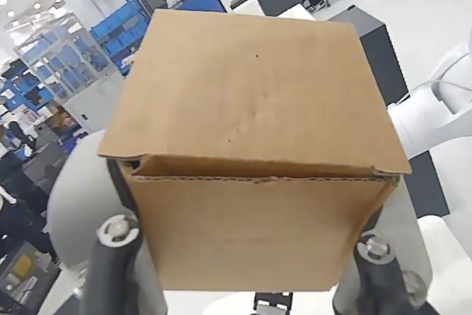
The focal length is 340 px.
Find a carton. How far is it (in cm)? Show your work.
Pixel: (253, 141)
Opposite edges: (100, 147), (406, 159)
Span in pixels = √((406 - 100)² + (159 - 147)²) = 306 px
Physical span ≈ 8.4 cm
Depth = focal length · physical span / span in pixels = 340 · 8.4 / 306 = 9.3 cm
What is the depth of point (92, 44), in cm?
639.3
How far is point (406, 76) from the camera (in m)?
2.49
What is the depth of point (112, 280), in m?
0.08
